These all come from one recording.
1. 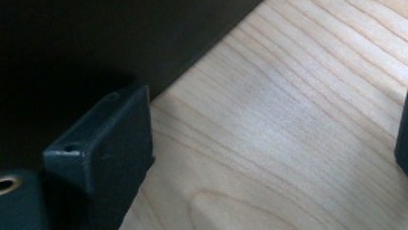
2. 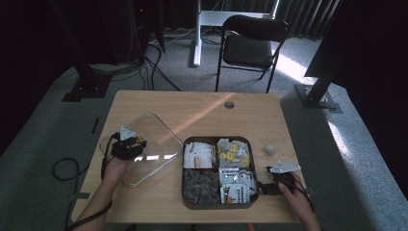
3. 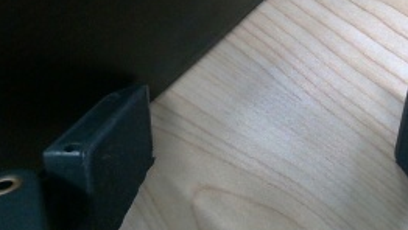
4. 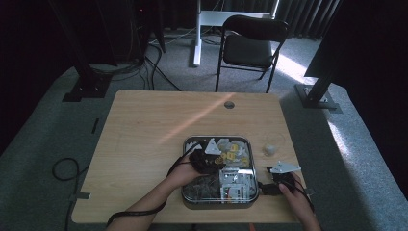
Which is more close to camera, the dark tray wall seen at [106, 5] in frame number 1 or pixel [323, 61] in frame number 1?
The dark tray wall seen at [106, 5] in frame number 1.

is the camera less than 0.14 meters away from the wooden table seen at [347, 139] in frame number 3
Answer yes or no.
Yes.

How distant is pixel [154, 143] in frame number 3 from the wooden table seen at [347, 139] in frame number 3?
Roughly 0.06 meters.

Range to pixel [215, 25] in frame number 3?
Roughly 0.11 meters.

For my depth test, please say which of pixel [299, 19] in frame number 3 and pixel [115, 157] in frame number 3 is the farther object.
Pixel [299, 19] in frame number 3.

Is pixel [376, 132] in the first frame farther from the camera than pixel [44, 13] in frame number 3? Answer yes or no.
Yes.

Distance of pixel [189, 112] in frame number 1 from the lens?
Roughly 0.11 meters.

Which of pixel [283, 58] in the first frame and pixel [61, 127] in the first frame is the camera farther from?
Pixel [283, 58] in the first frame.

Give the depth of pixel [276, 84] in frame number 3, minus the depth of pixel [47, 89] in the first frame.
0.04 meters.

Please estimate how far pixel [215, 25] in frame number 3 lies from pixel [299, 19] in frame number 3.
Roughly 0.03 meters.

